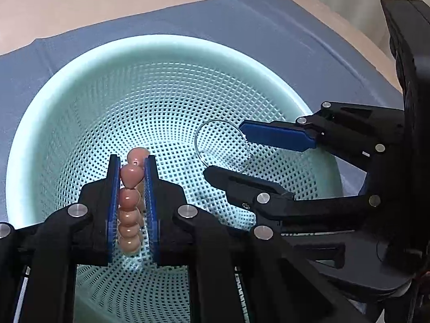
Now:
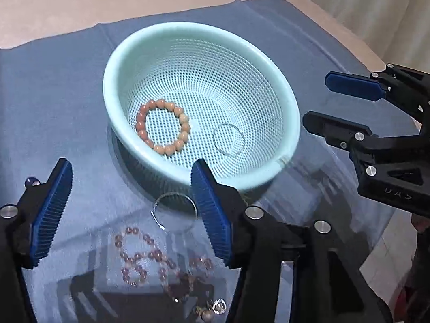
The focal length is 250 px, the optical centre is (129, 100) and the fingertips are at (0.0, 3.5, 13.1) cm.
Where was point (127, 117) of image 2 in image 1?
[66, 195]
